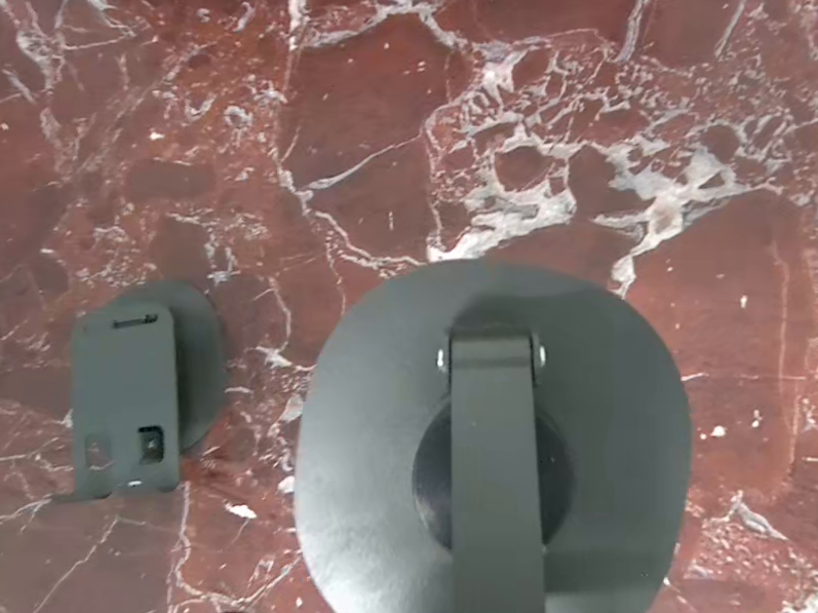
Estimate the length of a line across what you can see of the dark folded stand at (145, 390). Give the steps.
Real span ≈ 7.0 cm
Opposite edges: (71, 392), (222, 388)
Apparent span = √((222 − 71)² + (392 − 388)²) = 151 px
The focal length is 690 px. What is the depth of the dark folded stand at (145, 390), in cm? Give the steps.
Depth = focal length × real span ÷ apparent span = 690 × 7.0 ÷ 151 = 32.0 cm
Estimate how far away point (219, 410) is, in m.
0.33
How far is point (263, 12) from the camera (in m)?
0.37
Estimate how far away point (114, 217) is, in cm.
36.5
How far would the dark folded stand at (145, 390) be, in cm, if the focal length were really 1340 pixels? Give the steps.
Depth = focal length × real span ÷ apparent span = 1340 × 7.0 ÷ 151 = 62.1 cm
